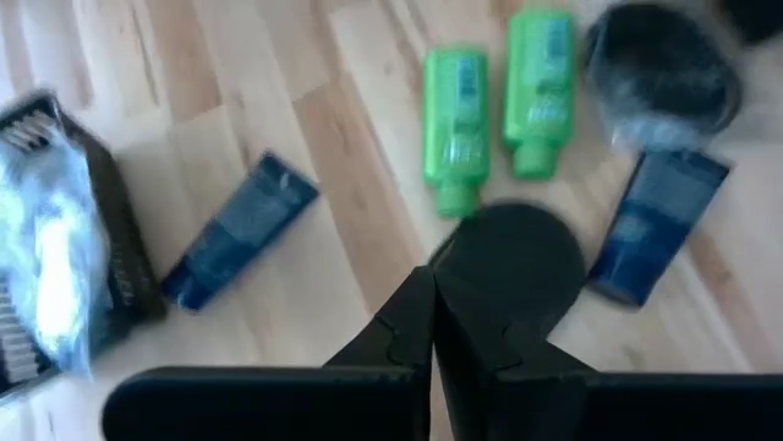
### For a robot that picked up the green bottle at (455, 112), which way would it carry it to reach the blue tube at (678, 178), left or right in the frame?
Right.

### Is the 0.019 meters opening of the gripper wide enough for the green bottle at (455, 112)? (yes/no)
No.

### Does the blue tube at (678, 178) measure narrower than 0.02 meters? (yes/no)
No.

